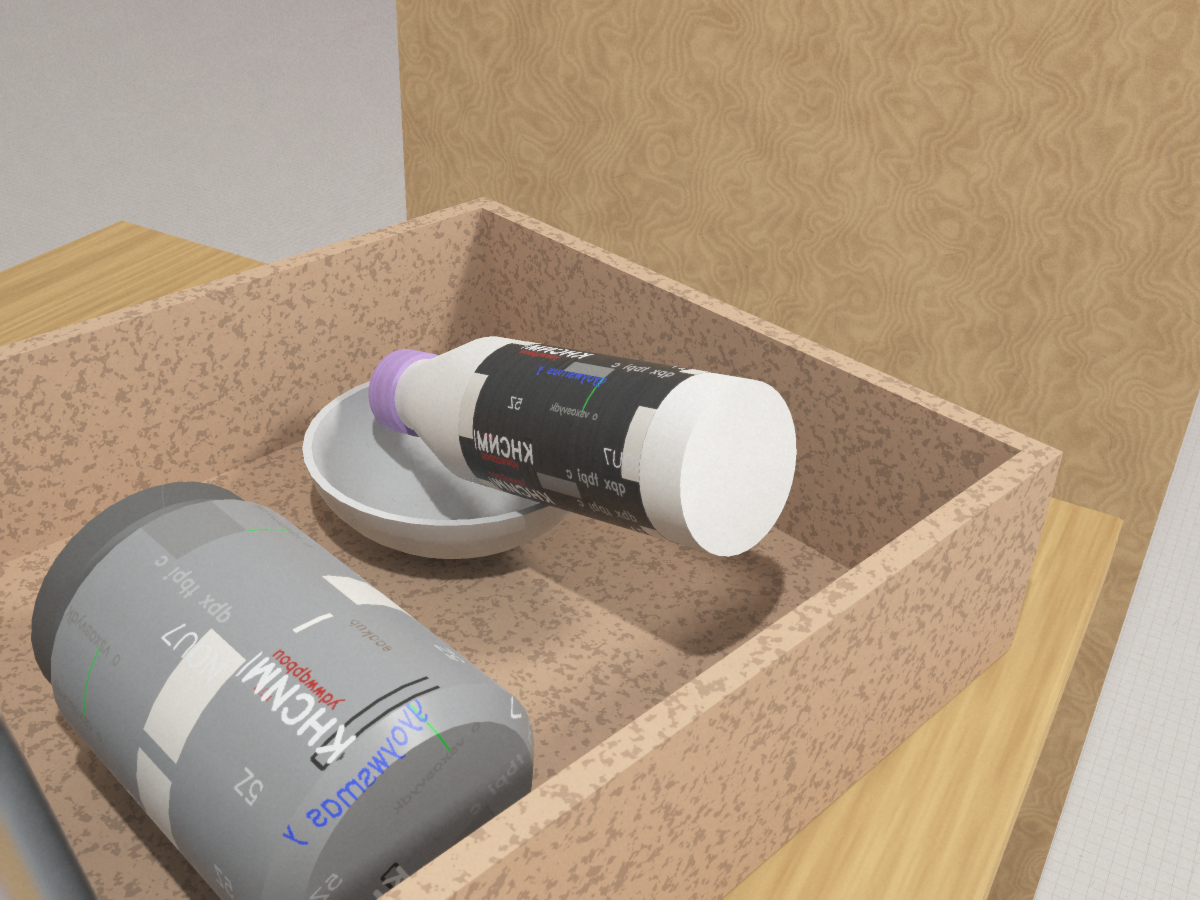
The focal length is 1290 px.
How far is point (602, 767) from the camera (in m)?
0.265
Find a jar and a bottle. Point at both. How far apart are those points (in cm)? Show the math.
Jar: at (270, 699), depth: about 27.7 cm
Bottle: at (601, 436), depth: about 35.8 cm
Gap across the image: about 9.2 cm
Depth gap = 35.8 - 27.7 = 8.1 cm
Distance = sqrt(gap across the image^2 + depth gap^2) = sqrt(9.2^2 + 8.1^2) = 12.3 cm
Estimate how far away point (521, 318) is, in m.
0.526
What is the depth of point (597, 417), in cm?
36.0
